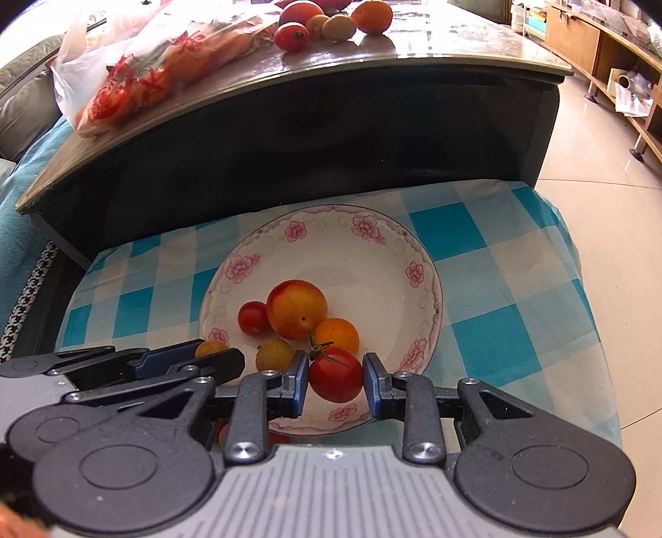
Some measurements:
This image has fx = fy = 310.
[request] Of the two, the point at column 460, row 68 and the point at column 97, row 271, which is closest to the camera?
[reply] The point at column 460, row 68 sits closer.
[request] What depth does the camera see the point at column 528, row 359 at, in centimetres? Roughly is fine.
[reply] 18 cm.
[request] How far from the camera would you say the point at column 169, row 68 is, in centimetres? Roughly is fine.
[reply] About 19 cm.
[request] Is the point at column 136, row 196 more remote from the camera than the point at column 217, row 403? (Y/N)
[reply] Y
